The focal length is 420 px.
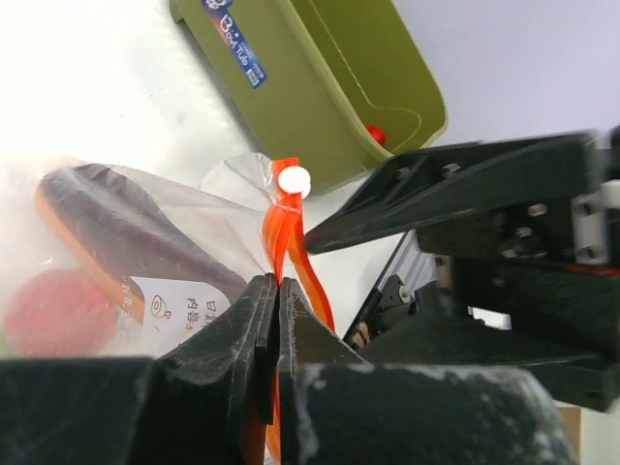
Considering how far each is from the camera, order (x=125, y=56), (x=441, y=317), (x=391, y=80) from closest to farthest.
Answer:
(x=441, y=317)
(x=125, y=56)
(x=391, y=80)

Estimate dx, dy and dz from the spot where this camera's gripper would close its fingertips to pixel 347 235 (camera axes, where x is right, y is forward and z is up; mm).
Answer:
(28, 41, 17)

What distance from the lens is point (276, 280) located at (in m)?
0.141

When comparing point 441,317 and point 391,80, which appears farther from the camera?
point 391,80

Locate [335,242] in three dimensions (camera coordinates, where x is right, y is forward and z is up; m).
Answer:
(0.011, 0.190, -0.005)

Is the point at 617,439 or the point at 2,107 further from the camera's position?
the point at 617,439

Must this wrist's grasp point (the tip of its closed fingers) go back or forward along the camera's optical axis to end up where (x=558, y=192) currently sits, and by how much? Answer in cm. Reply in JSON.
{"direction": "forward", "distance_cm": 2.1}

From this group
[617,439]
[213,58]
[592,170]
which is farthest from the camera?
[617,439]

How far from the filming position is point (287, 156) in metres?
0.532

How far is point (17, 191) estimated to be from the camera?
339 mm

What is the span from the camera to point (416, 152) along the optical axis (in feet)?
0.740

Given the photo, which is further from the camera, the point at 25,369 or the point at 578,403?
the point at 578,403

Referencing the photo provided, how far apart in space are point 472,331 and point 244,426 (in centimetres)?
17.8

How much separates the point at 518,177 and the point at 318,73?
1.024 ft

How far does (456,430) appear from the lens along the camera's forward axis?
31 mm

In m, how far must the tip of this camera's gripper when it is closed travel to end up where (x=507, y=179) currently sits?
0.104

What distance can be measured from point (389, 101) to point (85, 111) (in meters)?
0.458

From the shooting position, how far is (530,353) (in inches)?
7.59

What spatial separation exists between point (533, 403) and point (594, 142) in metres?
0.161

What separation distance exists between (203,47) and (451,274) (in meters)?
0.439

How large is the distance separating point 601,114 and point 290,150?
51.6 centimetres

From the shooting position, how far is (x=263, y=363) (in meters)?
0.097

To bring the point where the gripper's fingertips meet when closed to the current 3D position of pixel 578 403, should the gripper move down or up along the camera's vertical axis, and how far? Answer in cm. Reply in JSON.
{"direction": "down", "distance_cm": 5.7}

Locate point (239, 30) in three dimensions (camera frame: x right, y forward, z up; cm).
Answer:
(-8.1, 47.9, 23.1)

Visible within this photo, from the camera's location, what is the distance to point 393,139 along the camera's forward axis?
2.245 feet

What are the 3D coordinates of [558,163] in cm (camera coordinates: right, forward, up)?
(9.6, 16.6, 2.7)

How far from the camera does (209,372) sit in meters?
0.068
